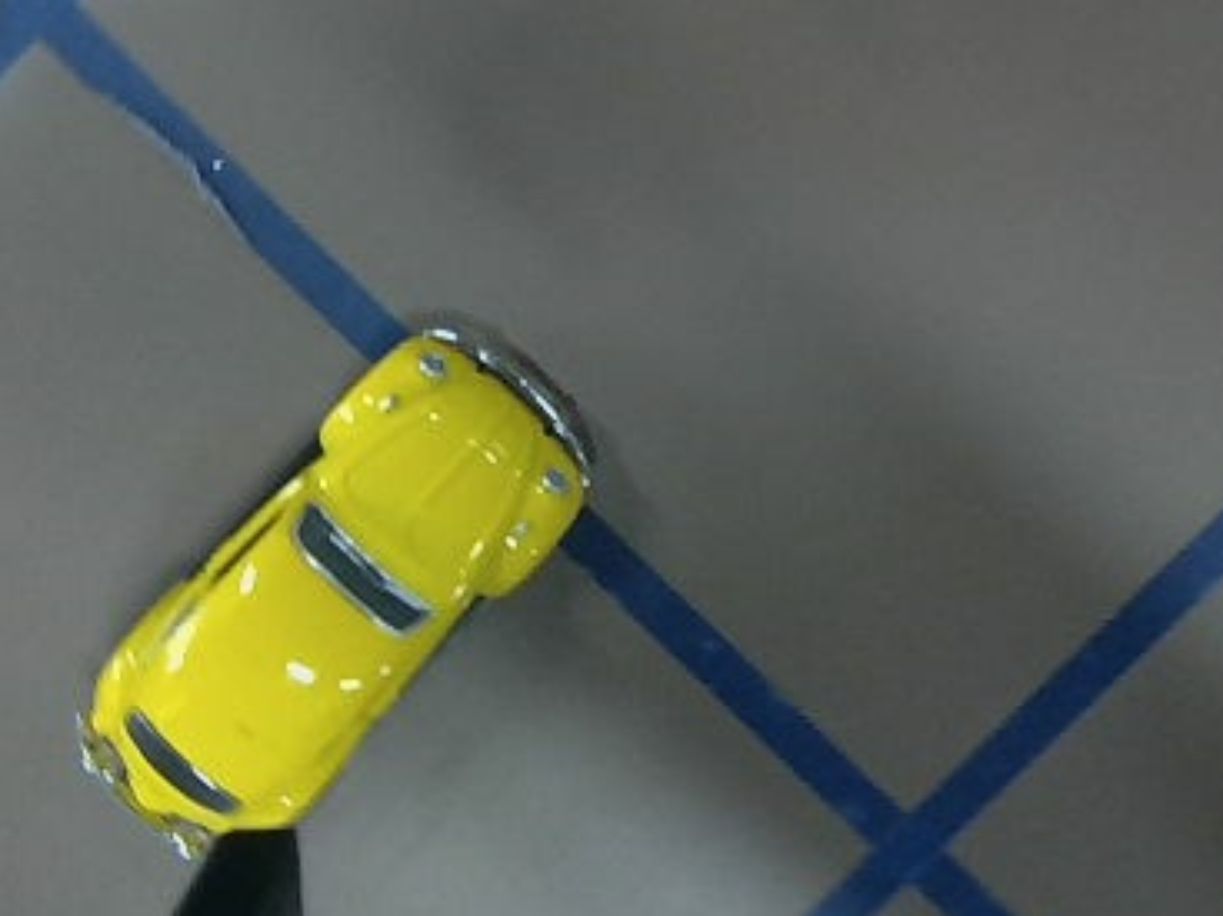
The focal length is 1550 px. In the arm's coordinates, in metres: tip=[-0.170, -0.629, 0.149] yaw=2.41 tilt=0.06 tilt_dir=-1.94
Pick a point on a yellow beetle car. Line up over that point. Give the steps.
Yellow beetle car: at (444, 487)
Spot straight below the gripper: (726, 552)
Error right in the picture ≈ -0.052 m
Error up in the picture ≈ 0.019 m
Picture right, in the arm's axes = (cos(yaw), sin(yaw)) = (cos(2.41), sin(2.41)) = (-0.744, 0.668)
Picture up, in the arm's axes = (-sin(yaw), cos(yaw)) = (-0.668, -0.744)
Move = error right × picture right + error up × picture up = -0.052 × (-0.744, 0.668) + 0.019 × (-0.668, -0.744) = (0.026, -0.049) m
New position = tip + move = (-0.170, -0.629) + (0.026, -0.049) = (-0.144, -0.678) m
Length of the move = √(0.026² + (-0.049)²) = 0.055 m
Already lined up (within 0.02 m)? 0.055 ≥ 0.02, so no
